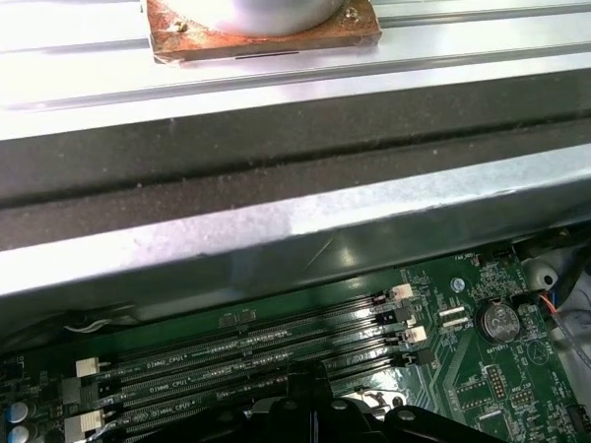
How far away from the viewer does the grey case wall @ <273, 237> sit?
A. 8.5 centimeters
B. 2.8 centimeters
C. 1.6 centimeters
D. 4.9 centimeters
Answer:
D
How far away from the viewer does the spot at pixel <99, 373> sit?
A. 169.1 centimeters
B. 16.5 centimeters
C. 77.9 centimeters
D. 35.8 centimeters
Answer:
B
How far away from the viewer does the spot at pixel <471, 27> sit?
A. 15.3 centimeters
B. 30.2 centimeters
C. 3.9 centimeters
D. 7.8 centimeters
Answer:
B
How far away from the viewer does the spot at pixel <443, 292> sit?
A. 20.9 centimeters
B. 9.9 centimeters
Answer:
A
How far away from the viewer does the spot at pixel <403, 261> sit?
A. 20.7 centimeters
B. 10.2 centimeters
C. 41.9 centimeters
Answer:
A
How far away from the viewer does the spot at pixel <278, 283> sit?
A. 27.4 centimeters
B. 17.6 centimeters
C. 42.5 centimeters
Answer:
B
